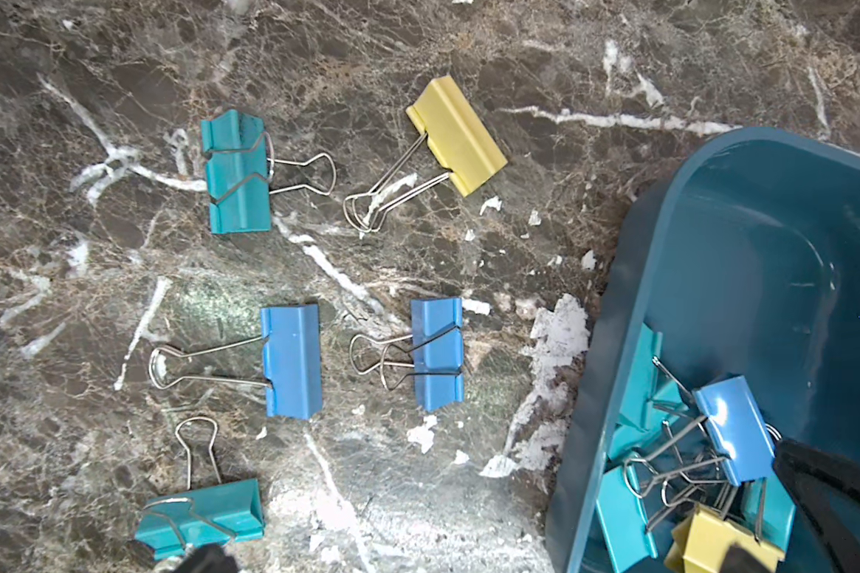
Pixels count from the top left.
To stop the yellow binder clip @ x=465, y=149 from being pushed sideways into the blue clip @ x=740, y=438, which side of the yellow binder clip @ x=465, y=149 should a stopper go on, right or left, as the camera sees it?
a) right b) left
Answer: a
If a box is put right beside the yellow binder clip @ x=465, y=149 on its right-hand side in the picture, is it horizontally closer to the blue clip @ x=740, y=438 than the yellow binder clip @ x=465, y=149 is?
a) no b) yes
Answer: b
